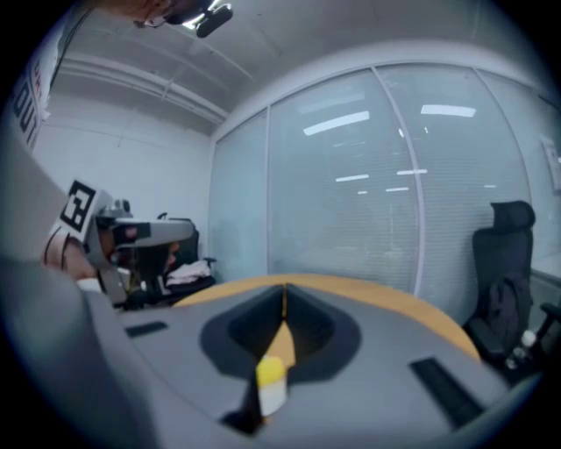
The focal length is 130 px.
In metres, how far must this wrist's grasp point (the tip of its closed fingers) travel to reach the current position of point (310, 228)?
0.822

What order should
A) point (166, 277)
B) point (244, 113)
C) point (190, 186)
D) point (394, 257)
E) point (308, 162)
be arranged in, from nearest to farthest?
point (394, 257), point (308, 162), point (166, 277), point (244, 113), point (190, 186)

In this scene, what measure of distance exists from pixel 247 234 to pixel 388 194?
46.52 inches

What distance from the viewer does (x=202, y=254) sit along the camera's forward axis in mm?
1728

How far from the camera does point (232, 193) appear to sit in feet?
4.663

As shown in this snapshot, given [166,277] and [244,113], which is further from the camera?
[244,113]

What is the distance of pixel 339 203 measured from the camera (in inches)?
31.56

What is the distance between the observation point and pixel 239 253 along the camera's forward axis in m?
1.325

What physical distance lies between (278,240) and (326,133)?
2.967ft

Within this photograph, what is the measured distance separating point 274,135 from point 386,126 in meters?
0.920

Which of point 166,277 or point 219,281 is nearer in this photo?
point 166,277

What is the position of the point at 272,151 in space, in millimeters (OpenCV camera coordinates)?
(-108, -636, 1120)

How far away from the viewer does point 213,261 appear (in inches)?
55.46

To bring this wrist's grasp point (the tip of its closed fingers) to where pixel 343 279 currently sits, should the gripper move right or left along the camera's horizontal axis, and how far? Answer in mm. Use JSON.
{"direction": "right", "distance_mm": 371}

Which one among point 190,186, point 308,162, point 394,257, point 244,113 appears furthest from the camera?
point 190,186

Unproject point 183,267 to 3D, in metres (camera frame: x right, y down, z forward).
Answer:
(-1.196, 0.561, 1.302)

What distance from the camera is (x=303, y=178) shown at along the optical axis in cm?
94.5

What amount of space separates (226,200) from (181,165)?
990 mm

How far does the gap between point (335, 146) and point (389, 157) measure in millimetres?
364

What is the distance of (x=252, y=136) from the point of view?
4.233 ft

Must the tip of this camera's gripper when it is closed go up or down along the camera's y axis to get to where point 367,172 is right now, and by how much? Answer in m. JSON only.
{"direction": "up", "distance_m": 0.352}

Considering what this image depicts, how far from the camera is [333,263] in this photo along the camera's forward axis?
0.810 meters

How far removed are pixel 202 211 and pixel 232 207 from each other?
2.421 ft

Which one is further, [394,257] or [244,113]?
[244,113]

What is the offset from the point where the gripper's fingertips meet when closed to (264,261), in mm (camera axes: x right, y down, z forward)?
(-167, 309, 1023)

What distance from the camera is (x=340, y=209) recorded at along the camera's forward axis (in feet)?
2.621

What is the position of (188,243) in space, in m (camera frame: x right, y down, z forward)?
(-1.242, 0.292, 1.477)
